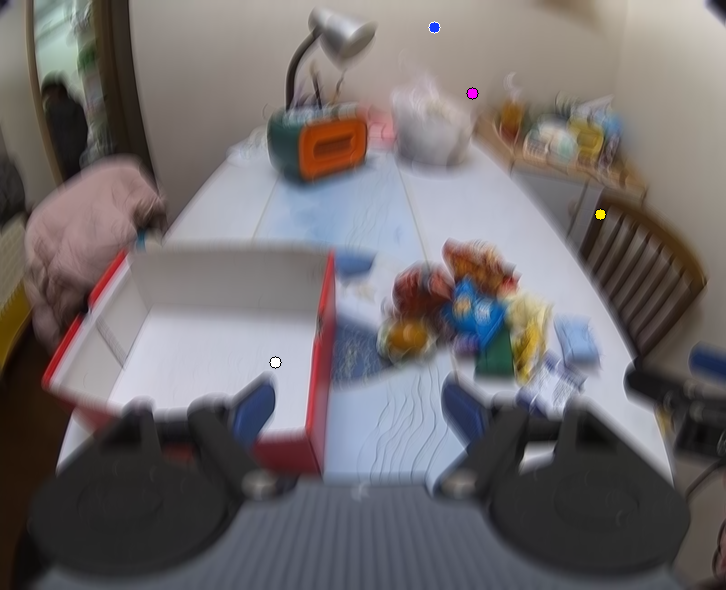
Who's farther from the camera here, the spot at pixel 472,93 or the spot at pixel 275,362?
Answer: The spot at pixel 472,93.
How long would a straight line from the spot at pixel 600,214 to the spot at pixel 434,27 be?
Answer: About 799 mm.
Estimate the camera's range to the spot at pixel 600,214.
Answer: About 846 mm.
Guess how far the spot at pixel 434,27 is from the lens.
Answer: About 813 mm.
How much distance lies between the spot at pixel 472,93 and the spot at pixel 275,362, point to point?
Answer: About 1094 mm.
